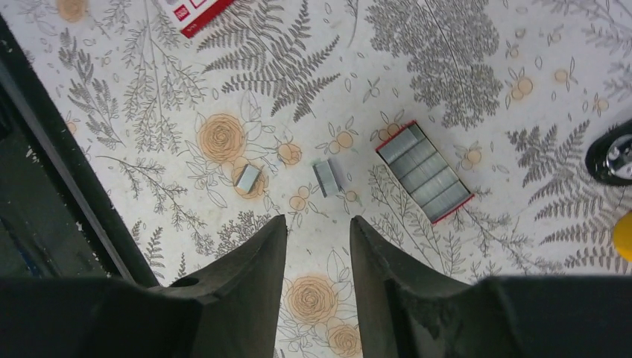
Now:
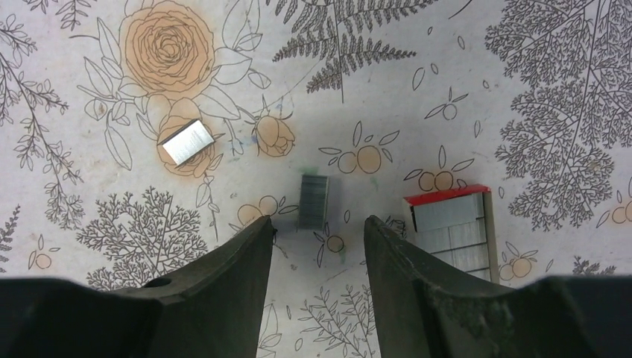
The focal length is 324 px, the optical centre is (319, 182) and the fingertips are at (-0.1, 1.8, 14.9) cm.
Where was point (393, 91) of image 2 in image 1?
[338, 98]
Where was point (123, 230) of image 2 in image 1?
[236, 242]
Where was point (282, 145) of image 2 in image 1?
[296, 156]
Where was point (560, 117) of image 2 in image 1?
[440, 60]
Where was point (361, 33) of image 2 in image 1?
[307, 79]
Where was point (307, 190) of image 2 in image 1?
[319, 173]
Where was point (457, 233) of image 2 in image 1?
[414, 153]
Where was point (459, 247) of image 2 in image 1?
[422, 162]
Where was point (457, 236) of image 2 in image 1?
[416, 155]
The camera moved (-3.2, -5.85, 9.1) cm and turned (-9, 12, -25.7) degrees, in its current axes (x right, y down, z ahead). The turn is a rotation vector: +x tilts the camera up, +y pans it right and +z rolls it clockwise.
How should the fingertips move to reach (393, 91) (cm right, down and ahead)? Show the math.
Match in image 1: (338, 98)
Lens distortion: small
With the camera's turn undone = (338, 98) rotated by (9, -12, 25.7) degrees = (319, 45)
Disparity in x = 319 − 393 = -74 px
Pixels from centre = 319 − 319 = 0 px
Depth = (focal length × move right − pixels from centre × move ahead) / disparity = (324 × (-3.2) − 0 × 9.1) / (-74) = (-1036.8 − 0) / (-74) = -1036.8 / (-74) = 14.0 cm
Right of the camera = (x − centre x) × depth / focal length = (393 − 319) × 14.0 / 324 = 3.2 cm
Down from the camera = (y − centre y) × depth / focal length = (91 − 182) × 14.0 / 324 = -3.9 cm
Offset = (right, down, depth) − fingertips = (3.2, -3.9, 14.0) − (-0.1, 1.8, 14.9) = (3.3, -5.7, -0.9) cm
Between the fingers? no
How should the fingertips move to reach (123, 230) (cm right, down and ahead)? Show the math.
Match in image 1: (236, 242)
Lens distortion: small
With the camera's turn undone = (236, 242) rotated by (9, -12, 25.7) degrees = (153, 134)
Disparity in y = 134 − 230 = -96 px
Pixels from centre = 134 − 182 = -48 px
Depth = (focal length × move down − pixels from centre × move ahead) / disparity = (324 × (-5.85) − (-48) × 9.1) / (-96) = (-1895.4 − (-436.8)) / (-96) = -1458.6 / (-96) = 15.2 cm
Right of the camera = (x − centre x) × depth / focal length = (123 − 319) × 15.2 / 324 = -9.2 cm
Down from the camera = (y − centre y) × depth / focal length = (230 − 182) × 15.2 / 324 = 2.3 cm
Offset = (right, down, depth) − fingertips = (-9.2, 2.3, 15.2) − (-0.1, 1.8, 14.9) = (-9.1, 0.5, 0.3) cm
Between the fingers? no
